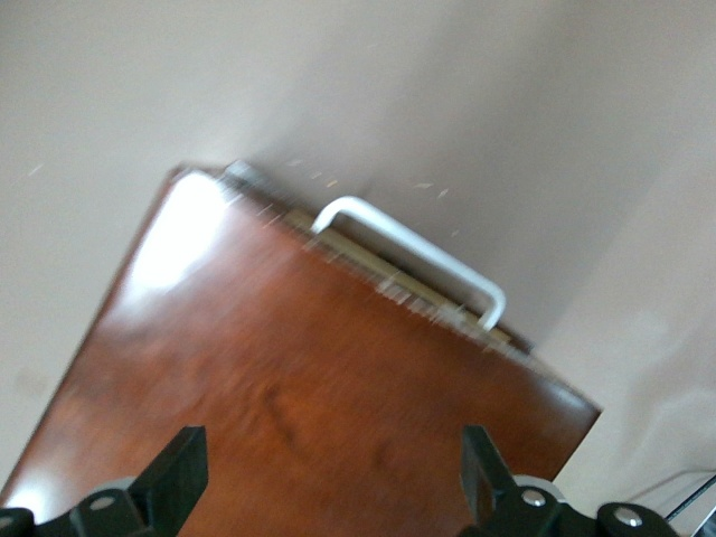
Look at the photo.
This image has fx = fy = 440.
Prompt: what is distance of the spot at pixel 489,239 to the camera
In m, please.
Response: 0.503 metres

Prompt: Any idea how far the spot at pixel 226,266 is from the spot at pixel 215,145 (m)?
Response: 0.226 metres

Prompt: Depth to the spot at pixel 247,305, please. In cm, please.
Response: 27.2 centimetres

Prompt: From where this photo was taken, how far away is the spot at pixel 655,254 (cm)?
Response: 53.4 centimetres

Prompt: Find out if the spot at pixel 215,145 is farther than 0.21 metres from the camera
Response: Yes

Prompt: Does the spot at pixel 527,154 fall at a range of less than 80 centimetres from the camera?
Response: Yes

